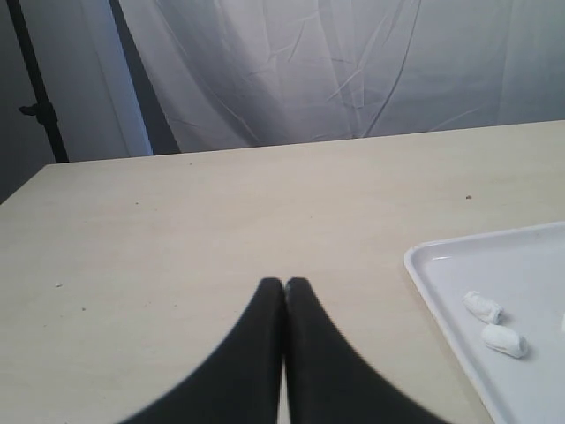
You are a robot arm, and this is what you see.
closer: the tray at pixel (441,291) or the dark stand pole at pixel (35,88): The tray
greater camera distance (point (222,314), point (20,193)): Point (20,193)
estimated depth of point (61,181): 64.4 centimetres
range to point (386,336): 33.7 centimetres
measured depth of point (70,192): 60.8 centimetres
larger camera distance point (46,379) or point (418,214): Point (418,214)
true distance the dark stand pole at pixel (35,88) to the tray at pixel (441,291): 68.0 centimetres
